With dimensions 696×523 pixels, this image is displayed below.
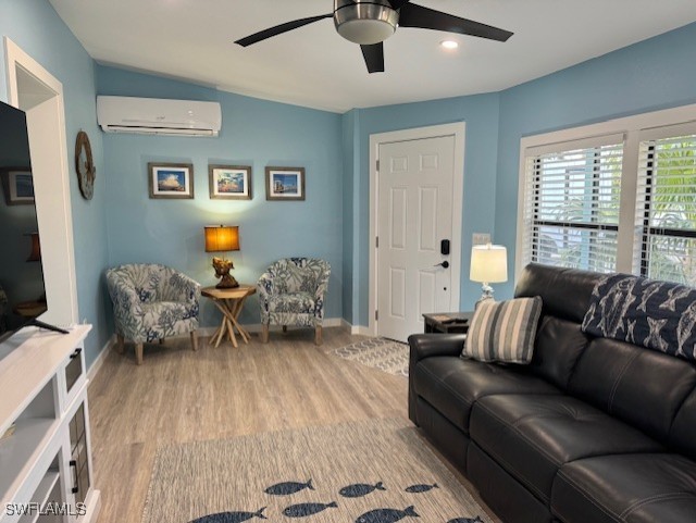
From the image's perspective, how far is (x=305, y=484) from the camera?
7.84 ft

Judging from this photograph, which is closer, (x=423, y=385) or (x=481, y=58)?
(x=423, y=385)

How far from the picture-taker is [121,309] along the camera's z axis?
4242 mm

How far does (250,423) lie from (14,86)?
2332 millimetres

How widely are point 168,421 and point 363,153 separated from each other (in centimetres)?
323

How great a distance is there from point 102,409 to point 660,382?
3324 millimetres

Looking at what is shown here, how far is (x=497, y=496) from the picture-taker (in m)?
2.04

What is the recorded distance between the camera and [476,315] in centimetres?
293

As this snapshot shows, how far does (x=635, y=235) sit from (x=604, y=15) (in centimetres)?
129

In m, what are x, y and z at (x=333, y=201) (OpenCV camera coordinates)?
(-0.17, -0.70, 5.51)

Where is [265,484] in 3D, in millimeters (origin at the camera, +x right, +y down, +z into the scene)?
(-414, 1124, 2389)

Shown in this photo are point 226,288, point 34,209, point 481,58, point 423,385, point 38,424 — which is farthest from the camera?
point 226,288

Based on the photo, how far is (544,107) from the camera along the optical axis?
367cm

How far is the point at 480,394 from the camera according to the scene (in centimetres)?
232

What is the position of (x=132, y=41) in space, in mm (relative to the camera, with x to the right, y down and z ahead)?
(-1706, -1736, 3744)

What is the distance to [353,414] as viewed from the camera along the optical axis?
127 inches

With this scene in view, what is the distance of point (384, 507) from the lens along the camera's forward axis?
2.20 meters

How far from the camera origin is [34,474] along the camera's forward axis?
1.43 metres

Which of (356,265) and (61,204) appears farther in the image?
(356,265)

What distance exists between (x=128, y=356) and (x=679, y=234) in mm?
4437

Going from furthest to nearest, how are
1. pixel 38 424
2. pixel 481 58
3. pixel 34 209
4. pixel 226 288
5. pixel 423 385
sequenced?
pixel 226 288 → pixel 481 58 → pixel 423 385 → pixel 34 209 → pixel 38 424

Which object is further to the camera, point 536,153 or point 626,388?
point 536,153

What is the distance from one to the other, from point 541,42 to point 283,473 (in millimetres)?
2975
